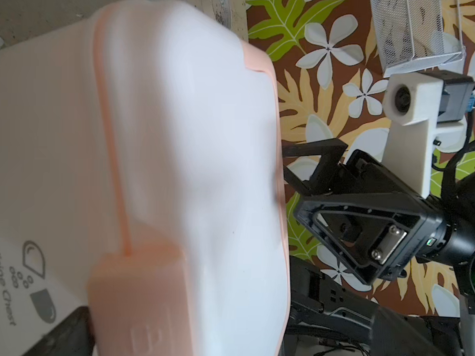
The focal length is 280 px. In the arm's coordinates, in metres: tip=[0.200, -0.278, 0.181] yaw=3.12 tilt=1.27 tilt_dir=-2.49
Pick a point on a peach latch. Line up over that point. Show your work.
Peach latch: pixel (144, 326)
Going straight down, the gripper lands at: (49, 297)
Offset right in the image ≈ -0.014 m (measured parallel to the ground, though from here the point appears right of the landing spot)
Offset up in the image ≈ 0.001 m
Image right, in the arm's axes = (cos(yaw), sin(yaw)) = (cos(3.12), sin(3.12)) = (-1.000, 0.022)
Image up, in the arm's axes = (-sin(yaw), cos(yaw)) = (-0.022, -1.000)
Move = offset right × image right + offset up × image up = -0.014 × (-1.000, 0.022) + 0.001 × (-0.022, -1.000) = (0.014, -0.001) m
Goal = tip + move = (0.200, -0.278) + (0.014, -0.001) = (0.214, -0.279) m
Length of the move = √(0.014² + (-0.001)²) = 0.014 m
Lined up before moving (within 0.02 m)? 0.014 < 0.02, so yes
